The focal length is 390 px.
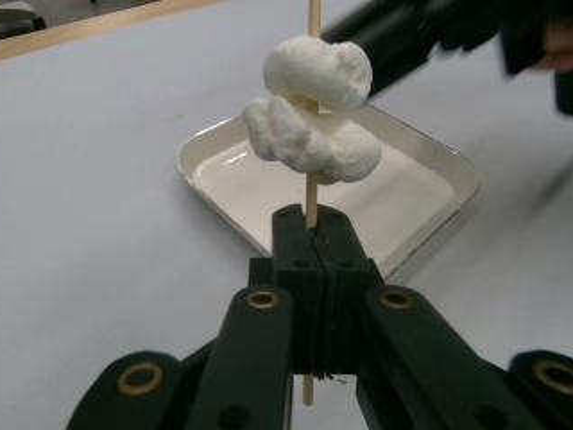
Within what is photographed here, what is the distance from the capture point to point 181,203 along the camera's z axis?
23.6cm

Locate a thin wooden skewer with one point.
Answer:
(314, 192)

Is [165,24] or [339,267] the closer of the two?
[339,267]

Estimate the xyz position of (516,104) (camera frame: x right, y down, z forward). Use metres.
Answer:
(0.199, -0.096, 0.346)

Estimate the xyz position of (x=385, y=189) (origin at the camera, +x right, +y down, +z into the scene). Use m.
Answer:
(0.064, -0.017, 0.257)

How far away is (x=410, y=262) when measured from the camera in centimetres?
22.0

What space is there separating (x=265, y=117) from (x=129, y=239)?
0.489 ft

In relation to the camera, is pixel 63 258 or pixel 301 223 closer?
pixel 301 223

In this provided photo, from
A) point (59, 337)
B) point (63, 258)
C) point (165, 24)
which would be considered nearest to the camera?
point (59, 337)

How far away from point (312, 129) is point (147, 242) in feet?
0.49

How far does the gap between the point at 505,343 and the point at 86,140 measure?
0.28 m

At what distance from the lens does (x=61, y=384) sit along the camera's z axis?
16.0cm

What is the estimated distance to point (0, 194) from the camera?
22.9 cm

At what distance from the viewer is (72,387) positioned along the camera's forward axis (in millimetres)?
160

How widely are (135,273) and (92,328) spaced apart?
3.4 centimetres

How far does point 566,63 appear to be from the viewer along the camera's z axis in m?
0.20

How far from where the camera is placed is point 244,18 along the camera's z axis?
42.9 centimetres

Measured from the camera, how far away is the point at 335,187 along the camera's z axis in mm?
253
